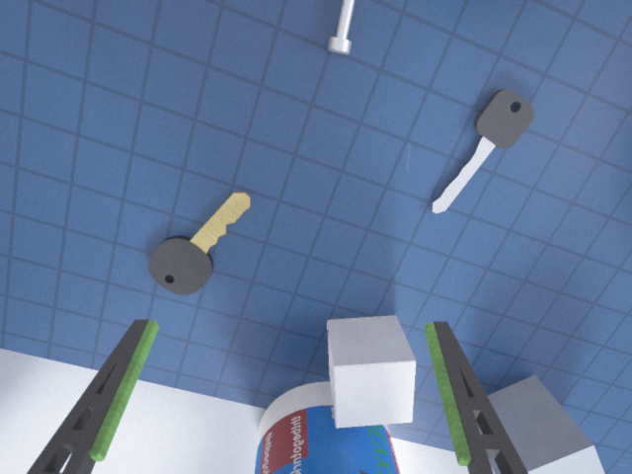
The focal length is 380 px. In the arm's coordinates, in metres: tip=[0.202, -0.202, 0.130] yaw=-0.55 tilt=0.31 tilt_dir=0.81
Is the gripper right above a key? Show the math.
Key: at (194, 251)
Going straight down, the gripper lands at: (291, 264)
Error right in the image ≈ -0.040 m
Error up in the image ≈ 0.008 m
Image right, in the arm's axes = (cos(yaw), sin(yaw)) = (cos(-0.55), sin(-0.55)) = (0.853, -0.523)
Image up, in the arm's axes = (-sin(yaw), cos(yaw)) = (0.523, 0.853)
Move = error right × image right + error up × image up = -0.040 × (0.853, -0.523) + 0.008 × (0.523, 0.853) = (-0.030, 0.028) m
New position = tip + move = (0.202, -0.202) + (-0.030, 0.028) = (0.172, -0.174) m
Distance to move = √((-0.030)² + 0.028²) = 0.041 m
Lined up (within 0.02 m)? 0.041 ≥ 0.02, so no
